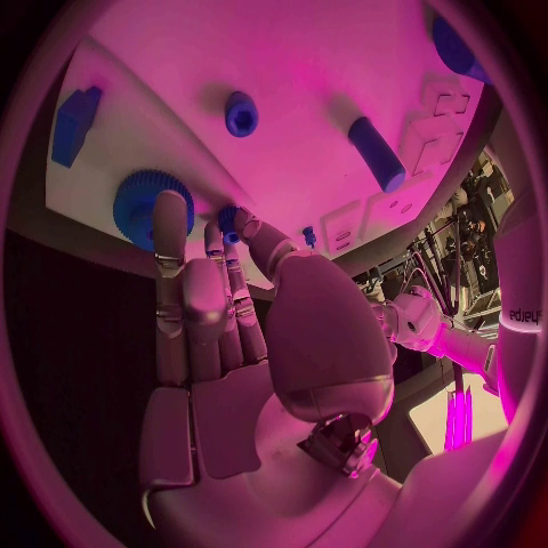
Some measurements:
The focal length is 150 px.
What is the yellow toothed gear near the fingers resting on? The toothed gear is blue, not yellow, and it is on the pale board.
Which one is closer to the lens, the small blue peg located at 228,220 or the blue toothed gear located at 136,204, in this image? blue toothed gear
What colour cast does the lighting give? The lighting gives the image a strong pink-magenta cast.
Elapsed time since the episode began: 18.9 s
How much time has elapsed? 18.9 s have elapsed since the episode began.
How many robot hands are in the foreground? One
